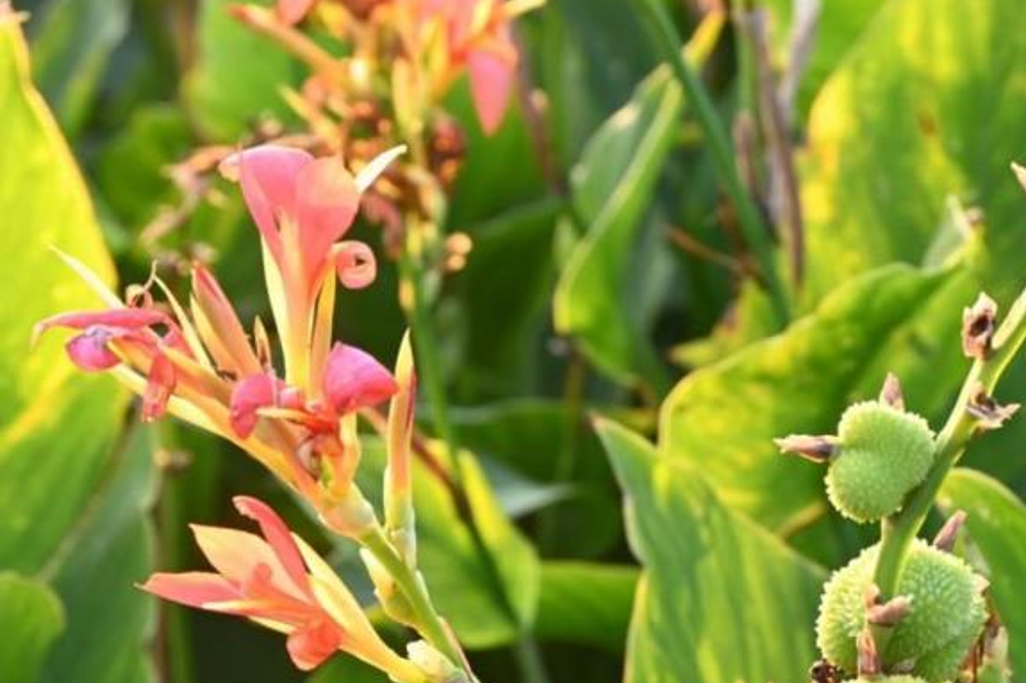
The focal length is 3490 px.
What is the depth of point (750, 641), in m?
0.91
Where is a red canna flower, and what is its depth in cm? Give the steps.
Location: (279, 592)
Edges: (193, 532), (407, 664)
Size in the image = √((407 − 193)² + (664 − 532)²) = 251 px
True size ≈ 4.5 cm
Distance from the camera = focal length × true size / size in the image = 3490 × 4.5 / 251 = 62.6 cm
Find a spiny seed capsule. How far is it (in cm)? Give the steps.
Location: (919, 626)
Edges: (819, 617), (984, 608)
Size in the image = √((984 − 819)² + (617 − 608)²) = 165 px
True size ≈ 2.9 cm
Distance from the camera = focal length × true size / size in the image = 3490 × 2.9 / 165 = 61.3 cm
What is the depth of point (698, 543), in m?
0.91
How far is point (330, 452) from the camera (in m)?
0.62
